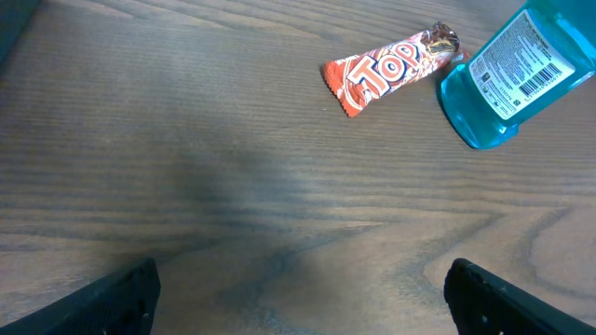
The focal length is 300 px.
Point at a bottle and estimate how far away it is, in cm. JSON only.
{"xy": [535, 60], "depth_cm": 20.7}
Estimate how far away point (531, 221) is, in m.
0.251
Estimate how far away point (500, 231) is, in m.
0.238
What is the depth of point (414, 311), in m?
0.192
